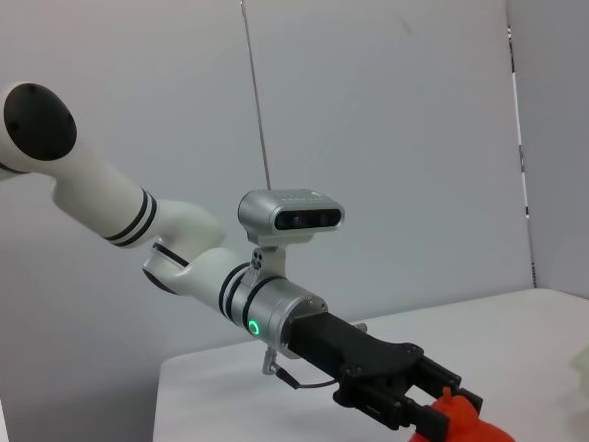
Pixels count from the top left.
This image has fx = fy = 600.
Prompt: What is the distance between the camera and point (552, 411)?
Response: 541 mm

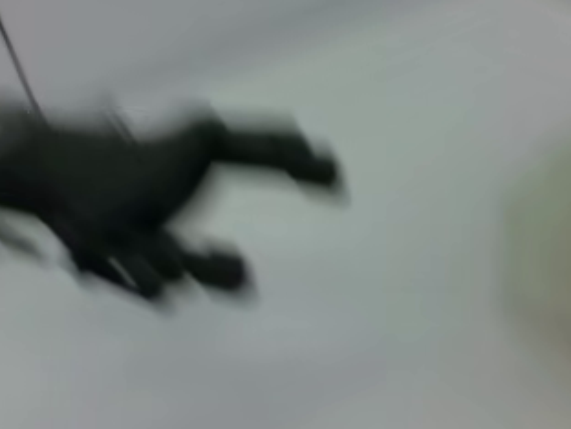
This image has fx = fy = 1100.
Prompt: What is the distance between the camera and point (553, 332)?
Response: 532 mm

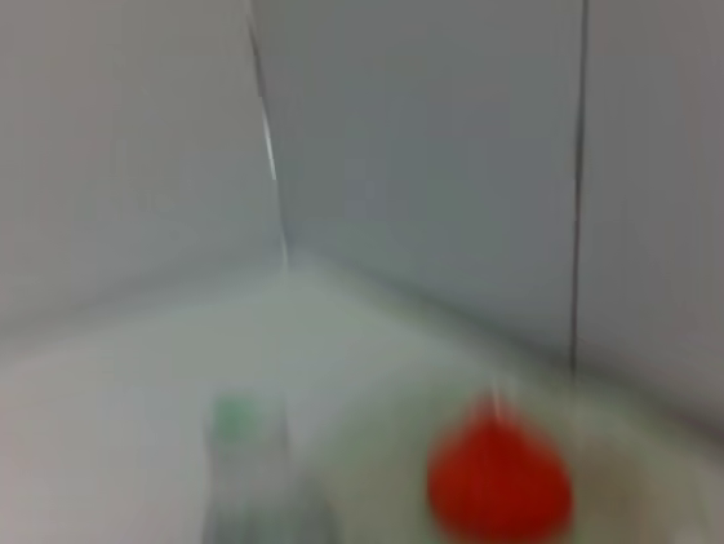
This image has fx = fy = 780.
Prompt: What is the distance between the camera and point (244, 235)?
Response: 889 mm

